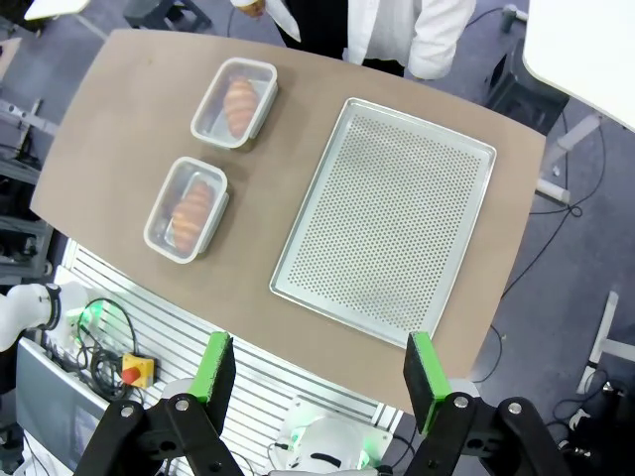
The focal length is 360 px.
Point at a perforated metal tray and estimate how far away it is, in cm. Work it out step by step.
Location: (373, 252)
Edges: (307, 191), (463, 253)
Size in pixels = sqrt((463 - 307)^2 + (253 - 191)^2) = 168 px
Real size ≈ 30.8 cm
Depth = focal length * real size / size in pixels = 360 * 30.8 / 168 = 66.0 cm
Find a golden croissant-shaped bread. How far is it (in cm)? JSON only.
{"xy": [241, 98], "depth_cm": 71.5}
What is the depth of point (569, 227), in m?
1.368
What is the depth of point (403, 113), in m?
0.644
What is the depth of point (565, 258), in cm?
136.0
